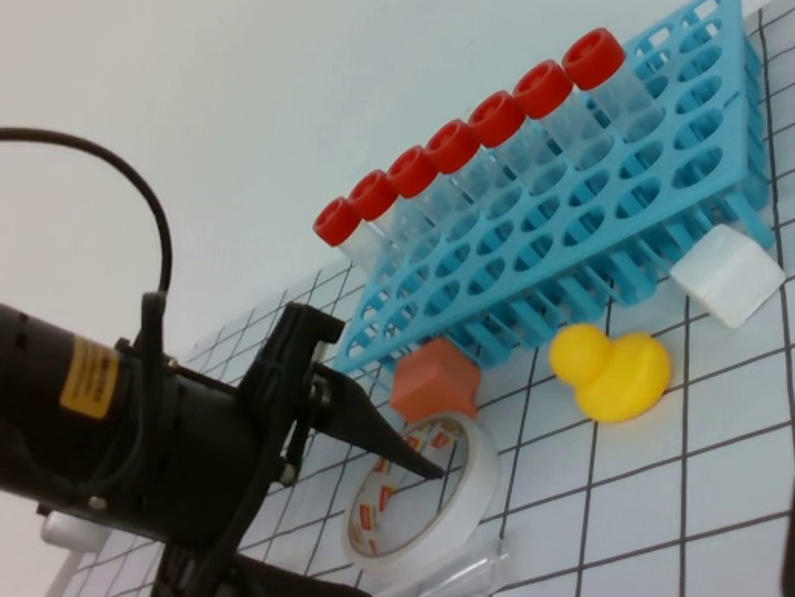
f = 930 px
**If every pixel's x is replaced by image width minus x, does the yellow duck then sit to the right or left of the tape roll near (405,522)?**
left

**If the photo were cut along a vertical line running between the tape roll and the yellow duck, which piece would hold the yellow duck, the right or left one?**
right

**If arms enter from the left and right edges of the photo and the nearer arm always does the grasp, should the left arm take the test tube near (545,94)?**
no

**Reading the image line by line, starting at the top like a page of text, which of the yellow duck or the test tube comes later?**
the yellow duck

